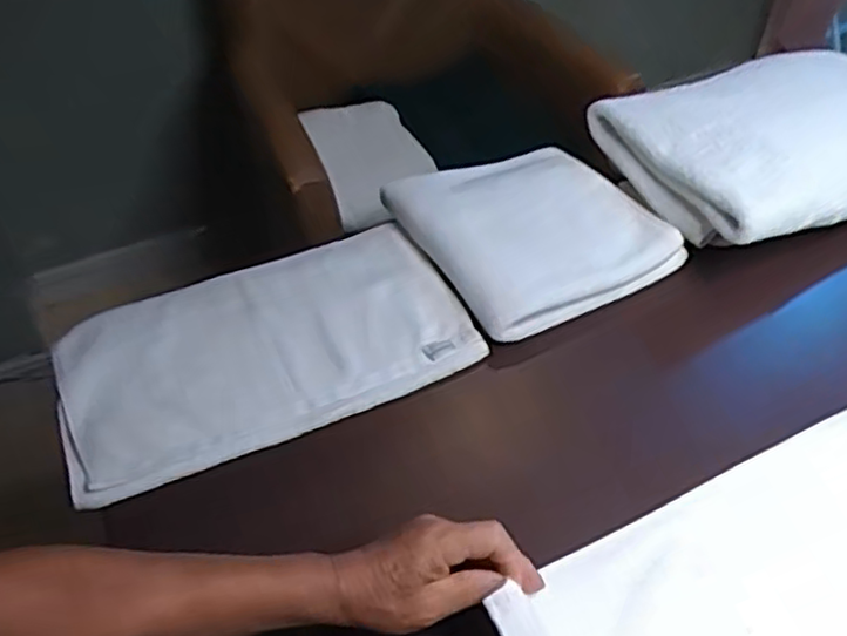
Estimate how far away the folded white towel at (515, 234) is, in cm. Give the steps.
Edge pixels: (382, 190), (687, 257)
Real size ~ 36.4 cm
Size in the image = sqrt((687 - 382)**2 + (257 - 190)**2) = 312 px
Focal length ~ 780 px
Depth = focal length * real size / size in the image = 780 * 36.4 / 312 = 91.0 cm
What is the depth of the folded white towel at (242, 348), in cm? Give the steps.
Edge pixels: (60, 431), (452, 290)
Real size ~ 43.2 cm
Size in the image = sqrt((452 - 60)**2 + (431 - 290)**2) = 417 px
Depth = focal length * real size / size in the image = 780 * 43.2 / 417 = 80.8 cm
